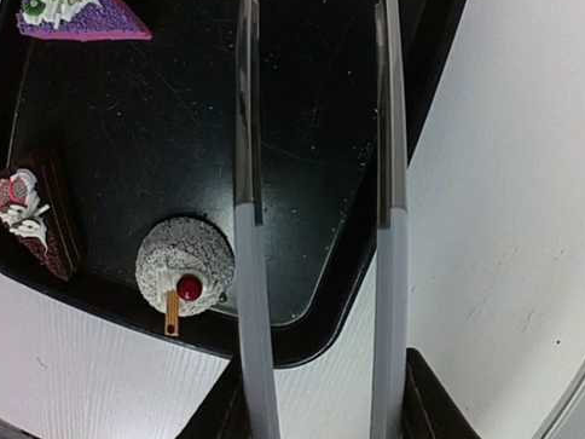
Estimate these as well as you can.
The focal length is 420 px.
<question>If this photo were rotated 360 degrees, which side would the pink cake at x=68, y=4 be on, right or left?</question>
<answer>Left</answer>
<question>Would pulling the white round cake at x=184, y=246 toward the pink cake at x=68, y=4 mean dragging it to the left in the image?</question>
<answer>Yes</answer>
